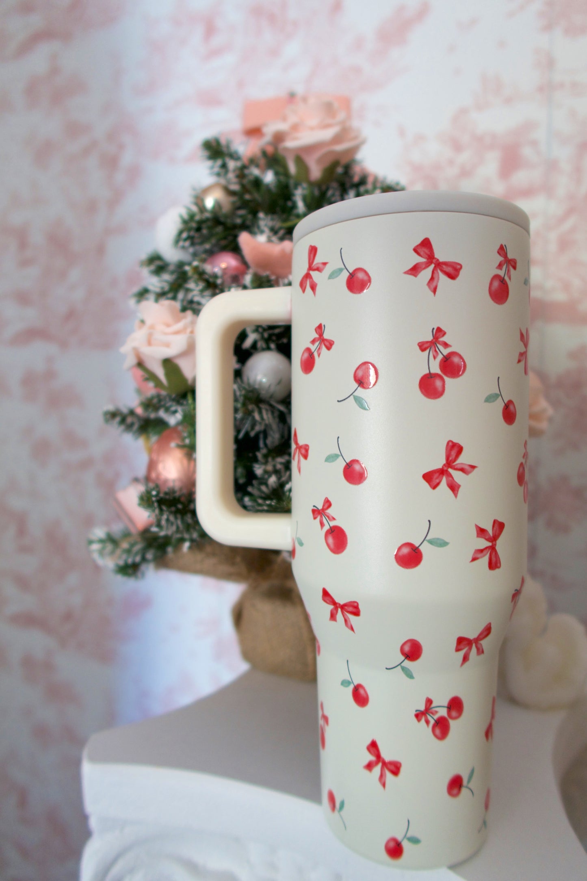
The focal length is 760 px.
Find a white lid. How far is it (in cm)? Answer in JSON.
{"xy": [413, 205], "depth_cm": 30.2}
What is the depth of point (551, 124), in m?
0.60
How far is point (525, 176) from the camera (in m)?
0.61
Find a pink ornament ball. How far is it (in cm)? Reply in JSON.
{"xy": [171, 463], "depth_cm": 44.8}
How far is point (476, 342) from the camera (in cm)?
30.3
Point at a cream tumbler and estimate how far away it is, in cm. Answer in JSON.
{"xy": [397, 498], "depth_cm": 30.3}
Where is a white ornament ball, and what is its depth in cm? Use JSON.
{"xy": [169, 236], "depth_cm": 49.3}
